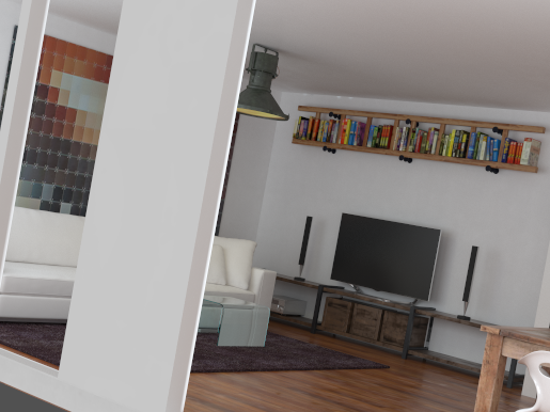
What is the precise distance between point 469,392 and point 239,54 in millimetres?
4240

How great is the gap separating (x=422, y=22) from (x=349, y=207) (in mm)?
4143

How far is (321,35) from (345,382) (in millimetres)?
2583

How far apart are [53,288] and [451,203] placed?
12.9 ft

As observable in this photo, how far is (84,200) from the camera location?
9058 millimetres

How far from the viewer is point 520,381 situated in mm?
8183

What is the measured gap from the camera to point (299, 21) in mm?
6750

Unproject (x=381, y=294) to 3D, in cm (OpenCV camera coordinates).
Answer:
(109, 90, 956)

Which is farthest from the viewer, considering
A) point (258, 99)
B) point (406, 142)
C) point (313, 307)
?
point (313, 307)

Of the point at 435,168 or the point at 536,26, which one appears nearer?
the point at 536,26

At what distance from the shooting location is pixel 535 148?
27.9ft

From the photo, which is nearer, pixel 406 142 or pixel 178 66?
pixel 178 66

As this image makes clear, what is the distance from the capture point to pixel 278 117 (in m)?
8.15

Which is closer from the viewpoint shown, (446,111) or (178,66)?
(178,66)

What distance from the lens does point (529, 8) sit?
5127mm

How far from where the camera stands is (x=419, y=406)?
6499mm

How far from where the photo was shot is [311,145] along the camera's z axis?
10.2 m

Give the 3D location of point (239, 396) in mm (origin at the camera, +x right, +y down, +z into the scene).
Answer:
(-216, 1175, 5840)

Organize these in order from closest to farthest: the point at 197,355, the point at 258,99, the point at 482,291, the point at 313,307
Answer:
the point at 197,355 < the point at 258,99 < the point at 482,291 < the point at 313,307

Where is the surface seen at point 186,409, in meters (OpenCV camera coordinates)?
(-0.49, 1.12, 5.25)

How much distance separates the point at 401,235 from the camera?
9.26 meters

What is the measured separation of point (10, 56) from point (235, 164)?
2.88 m

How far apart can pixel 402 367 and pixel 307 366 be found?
131 cm
